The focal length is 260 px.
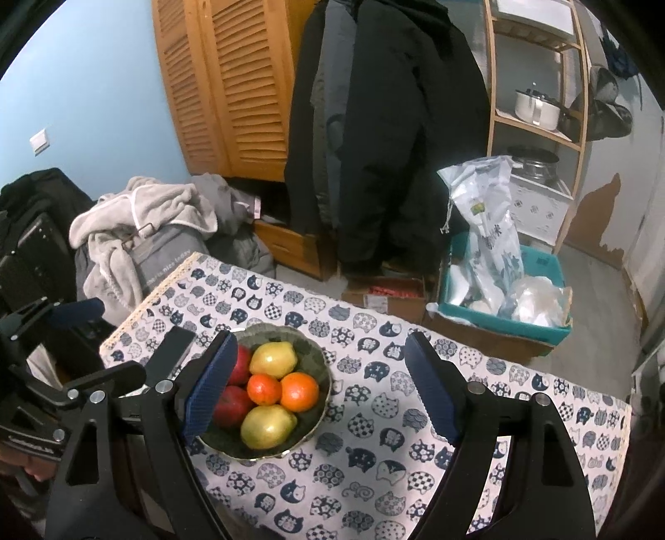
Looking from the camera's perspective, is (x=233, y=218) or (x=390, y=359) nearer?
(x=390, y=359)

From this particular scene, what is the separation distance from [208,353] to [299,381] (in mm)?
282

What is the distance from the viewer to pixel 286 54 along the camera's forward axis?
1.644 feet

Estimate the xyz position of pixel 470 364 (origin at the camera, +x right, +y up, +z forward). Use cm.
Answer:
(24.9, -16.0, 35.5)

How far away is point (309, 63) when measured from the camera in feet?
1.61

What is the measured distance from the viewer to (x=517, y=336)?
1.422ft

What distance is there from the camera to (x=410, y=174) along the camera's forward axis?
0.55 m

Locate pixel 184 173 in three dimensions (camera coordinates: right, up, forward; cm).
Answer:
(-70.5, 48.9, 112.2)

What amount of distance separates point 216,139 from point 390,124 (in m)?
0.72

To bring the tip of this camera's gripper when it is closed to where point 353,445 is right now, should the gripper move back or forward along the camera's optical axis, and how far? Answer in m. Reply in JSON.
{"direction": "forward", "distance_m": 0.160}

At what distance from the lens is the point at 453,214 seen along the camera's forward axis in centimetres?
54.1

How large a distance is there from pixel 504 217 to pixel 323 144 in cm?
48.4

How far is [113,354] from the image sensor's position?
428 mm

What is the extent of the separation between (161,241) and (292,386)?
1.700 ft

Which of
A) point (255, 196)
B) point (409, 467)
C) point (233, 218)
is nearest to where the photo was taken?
point (409, 467)

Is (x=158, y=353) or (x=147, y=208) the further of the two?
(x=147, y=208)

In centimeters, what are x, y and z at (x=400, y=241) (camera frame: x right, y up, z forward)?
(21.6, 7.6, 68.2)

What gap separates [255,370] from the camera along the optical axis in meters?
0.38

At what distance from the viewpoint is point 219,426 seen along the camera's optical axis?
1.102ft

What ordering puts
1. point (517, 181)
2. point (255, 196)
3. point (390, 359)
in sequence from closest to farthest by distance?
point (390, 359) < point (517, 181) < point (255, 196)

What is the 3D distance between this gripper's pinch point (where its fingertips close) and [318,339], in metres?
0.34

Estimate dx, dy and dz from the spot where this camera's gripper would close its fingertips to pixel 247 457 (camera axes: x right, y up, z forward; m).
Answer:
(-0.099, -0.215, 0.134)

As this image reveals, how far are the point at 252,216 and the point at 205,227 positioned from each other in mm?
354

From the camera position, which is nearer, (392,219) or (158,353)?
(158,353)

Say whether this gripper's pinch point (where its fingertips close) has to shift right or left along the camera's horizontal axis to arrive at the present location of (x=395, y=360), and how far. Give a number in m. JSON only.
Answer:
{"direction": "right", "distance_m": 0.116}

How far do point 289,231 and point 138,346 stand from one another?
0.68 meters

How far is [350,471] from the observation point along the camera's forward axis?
0.863 feet
